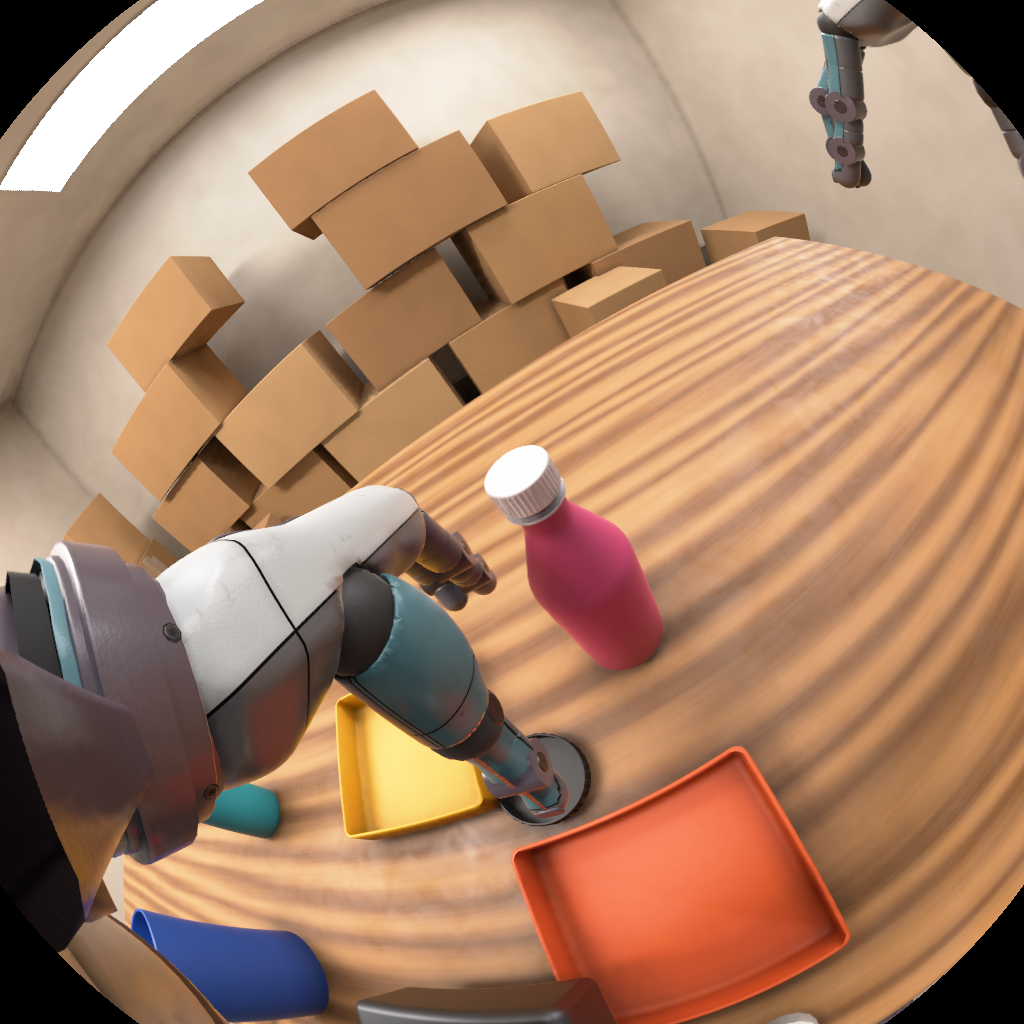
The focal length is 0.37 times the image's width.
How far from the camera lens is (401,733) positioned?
28.8 centimetres

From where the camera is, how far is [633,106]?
152.5cm

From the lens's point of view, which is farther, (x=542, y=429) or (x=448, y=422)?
(x=448, y=422)

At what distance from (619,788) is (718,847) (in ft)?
0.25

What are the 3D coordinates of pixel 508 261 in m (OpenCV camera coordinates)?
(-0.016, -1.168, 1.518)

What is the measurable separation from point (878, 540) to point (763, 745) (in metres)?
0.17

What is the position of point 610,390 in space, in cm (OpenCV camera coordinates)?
(13.0, -16.1, 47.7)

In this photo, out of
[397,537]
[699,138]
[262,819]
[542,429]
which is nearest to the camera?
[397,537]

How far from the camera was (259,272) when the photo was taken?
167.5 centimetres

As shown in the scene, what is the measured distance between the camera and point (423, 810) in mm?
228

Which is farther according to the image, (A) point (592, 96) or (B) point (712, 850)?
(A) point (592, 96)

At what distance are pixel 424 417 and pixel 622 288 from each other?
1.14 meters

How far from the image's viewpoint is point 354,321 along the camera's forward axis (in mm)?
1515

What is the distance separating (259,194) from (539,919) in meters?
2.93

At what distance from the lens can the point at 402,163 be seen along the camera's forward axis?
109.3cm

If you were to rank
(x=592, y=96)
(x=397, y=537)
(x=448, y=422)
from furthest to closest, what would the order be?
(x=592, y=96) → (x=448, y=422) → (x=397, y=537)

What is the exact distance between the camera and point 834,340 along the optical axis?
0.32 m

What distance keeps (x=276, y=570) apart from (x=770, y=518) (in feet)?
1.03

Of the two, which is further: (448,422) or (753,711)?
(448,422)

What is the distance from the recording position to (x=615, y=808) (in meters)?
0.18

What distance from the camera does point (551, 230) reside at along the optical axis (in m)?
1.47

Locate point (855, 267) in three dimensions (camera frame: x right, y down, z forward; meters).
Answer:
(0.620, -0.441, 0.383)

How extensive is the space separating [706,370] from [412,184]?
158.5cm
